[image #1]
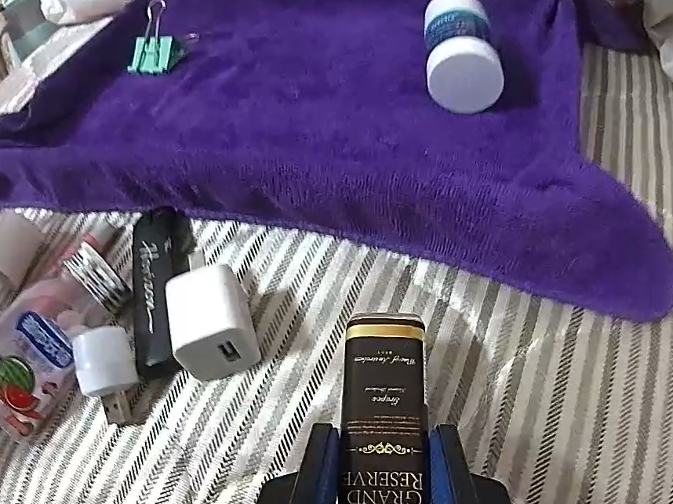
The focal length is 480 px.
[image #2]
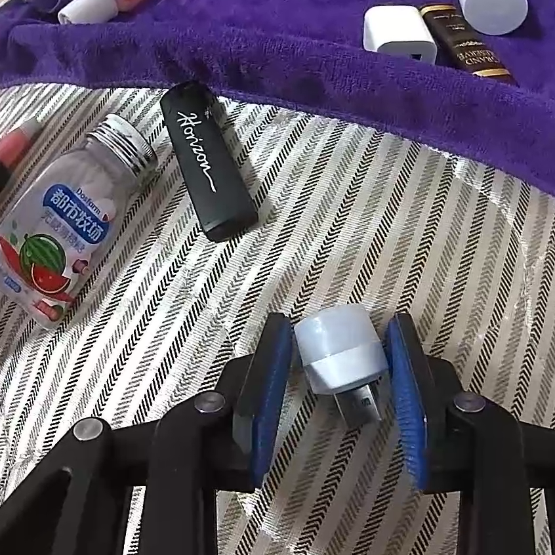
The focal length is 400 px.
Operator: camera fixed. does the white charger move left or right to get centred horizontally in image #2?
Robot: left
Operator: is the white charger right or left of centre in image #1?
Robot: left
